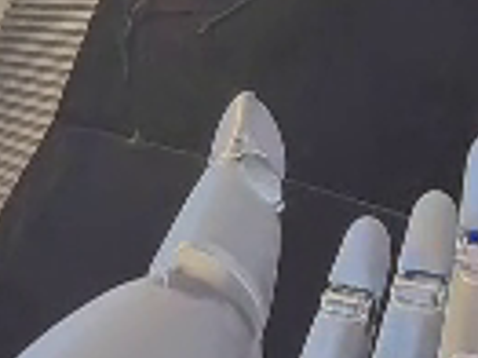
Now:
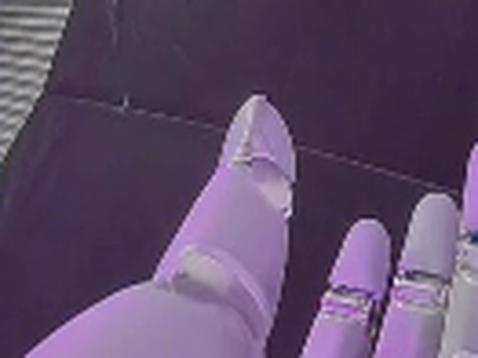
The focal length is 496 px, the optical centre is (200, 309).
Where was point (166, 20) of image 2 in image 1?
[176, 53]
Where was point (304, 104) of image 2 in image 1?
[313, 138]
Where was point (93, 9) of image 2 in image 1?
[104, 39]
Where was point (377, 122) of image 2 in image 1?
[384, 162]
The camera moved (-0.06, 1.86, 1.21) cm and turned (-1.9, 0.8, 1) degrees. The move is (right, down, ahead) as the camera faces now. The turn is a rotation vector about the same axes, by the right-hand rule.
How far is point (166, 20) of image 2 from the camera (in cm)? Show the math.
In image 1: (176, 53)
Lens distortion: too large to triangulate
Depth ≈ 97.8 cm
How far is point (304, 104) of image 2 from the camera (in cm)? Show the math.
In image 1: (313, 138)
Lens distortion: too large to triangulate
Depth ≈ 81.8 cm
